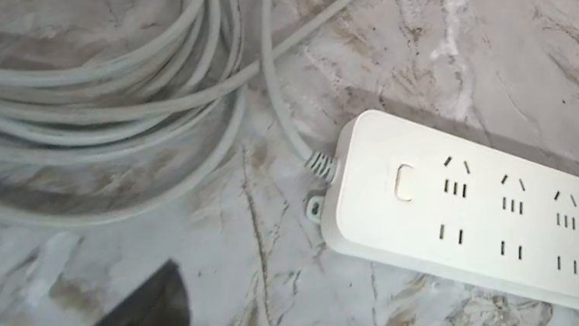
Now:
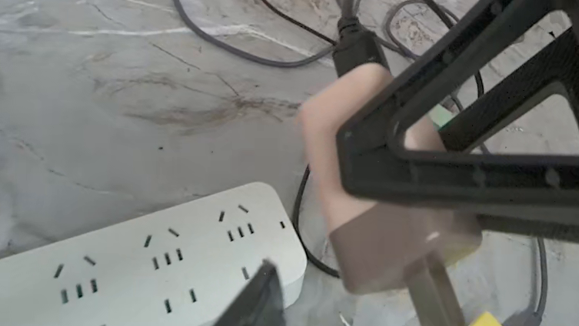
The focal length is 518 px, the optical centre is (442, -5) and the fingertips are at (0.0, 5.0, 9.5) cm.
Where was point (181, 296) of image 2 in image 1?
[567, 261]
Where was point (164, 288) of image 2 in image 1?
[559, 245]
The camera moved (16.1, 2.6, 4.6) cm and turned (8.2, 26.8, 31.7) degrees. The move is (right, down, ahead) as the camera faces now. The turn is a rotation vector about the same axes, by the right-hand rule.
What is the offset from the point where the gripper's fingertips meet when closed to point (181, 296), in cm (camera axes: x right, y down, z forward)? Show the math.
In image 1: (567, 261)
Lens distortion: small
With the camera's turn undone = (567, 261) rotated by (-8.2, -26.8, -31.7) degrees = (477, 294)
Disparity in x = 477 - 181 = 296 px
Pixels from centre = 477 - 442 = 35 px
Depth = (focal length · move right - pixels from centre · move ahead) / disparity = (518 · 16.1 - 35 · 4.6) / 296 = (8339.8 - 161) / 296 = 8178.8 / 296 = 27.6 cm
Right of the camera ≈ -13.9 cm
Down from the camera ≈ 14.9 cm
Offset = (right, down, depth) - fingertips = (-13.9, 14.9, 27.6) - (0.0, 5.0, 9.5) = (-13.9, 9.9, 18.1) cm
Between the fingers? no
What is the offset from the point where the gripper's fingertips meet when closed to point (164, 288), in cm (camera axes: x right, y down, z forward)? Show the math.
In image 1: (559, 245)
Lens distortion: small
With the camera's turn undone = (559, 245) rotated by (-8.2, -26.8, -31.7) degrees = (463, 286)
Disparity in x = 463 - 164 = 299 px
Pixels from centre = 463 - 442 = 21 px
Depth = (focal length · move right - pixels from centre · move ahead) / disparity = (518 · 16.1 - 21 · 4.6) / 299 = (8339.8 - 96.6) / 299 = 8243.2 / 299 = 27.6 cm
Right of the camera ≈ -14.8 cm
Down from the camera ≈ 14.6 cm
Offset = (right, down, depth) - fingertips = (-14.8, 14.6, 27.6) - (0.0, 5.0, 9.5) = (-14.8, 9.6, 18.1) cm
Between the fingers? no
